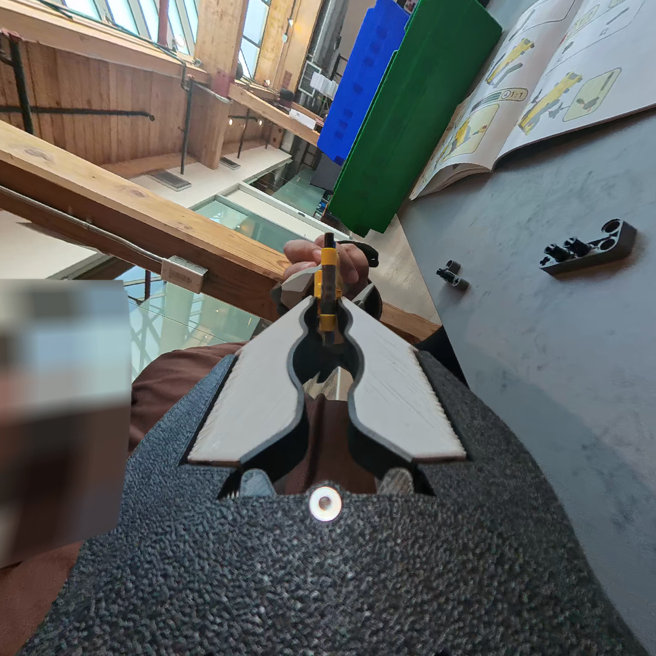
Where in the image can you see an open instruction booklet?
(532,88)

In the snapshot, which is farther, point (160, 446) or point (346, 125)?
point (346, 125)

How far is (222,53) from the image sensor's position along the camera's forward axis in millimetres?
4067

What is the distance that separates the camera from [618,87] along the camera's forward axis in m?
0.14

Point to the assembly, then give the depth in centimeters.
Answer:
[327, 281], 13.0 centimeters

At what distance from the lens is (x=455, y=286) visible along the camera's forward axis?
0.20 metres

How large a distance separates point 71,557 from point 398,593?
1.109ft

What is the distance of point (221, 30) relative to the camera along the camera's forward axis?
3932mm

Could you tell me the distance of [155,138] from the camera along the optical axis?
158.94 inches

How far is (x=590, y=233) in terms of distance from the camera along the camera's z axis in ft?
0.41

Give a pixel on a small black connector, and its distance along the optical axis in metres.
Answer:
[452,277], 0.200 metres

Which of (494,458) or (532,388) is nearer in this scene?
(494,458)

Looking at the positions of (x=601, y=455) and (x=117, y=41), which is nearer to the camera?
(x=601, y=455)

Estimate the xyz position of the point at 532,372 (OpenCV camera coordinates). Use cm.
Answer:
(9.2, 2.0, 12.4)

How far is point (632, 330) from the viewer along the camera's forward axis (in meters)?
0.10

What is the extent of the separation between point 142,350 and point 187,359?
3468 mm

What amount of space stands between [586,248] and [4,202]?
125.4 centimetres

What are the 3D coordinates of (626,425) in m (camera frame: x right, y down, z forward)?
(0.096, 0.031, 0.088)

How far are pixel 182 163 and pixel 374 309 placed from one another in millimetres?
5050

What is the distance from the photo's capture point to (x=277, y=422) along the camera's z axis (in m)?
0.07
